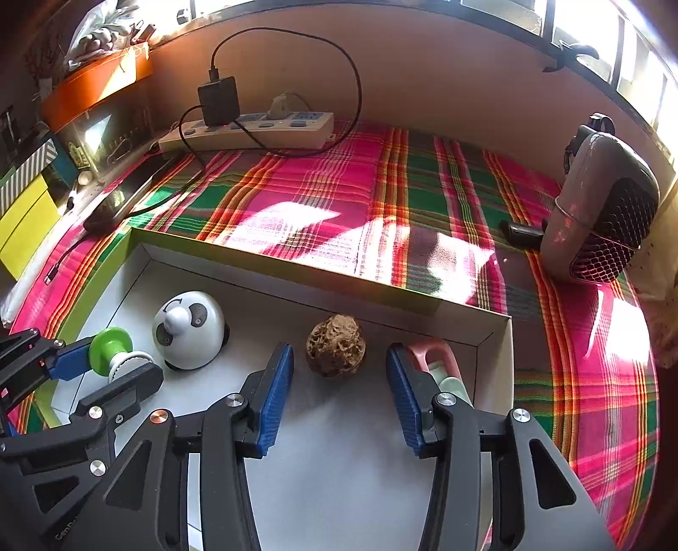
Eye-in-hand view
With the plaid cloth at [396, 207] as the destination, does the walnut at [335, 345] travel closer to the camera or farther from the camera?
farther

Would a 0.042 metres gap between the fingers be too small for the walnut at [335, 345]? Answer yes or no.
no

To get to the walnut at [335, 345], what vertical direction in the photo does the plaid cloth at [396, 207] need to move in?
down

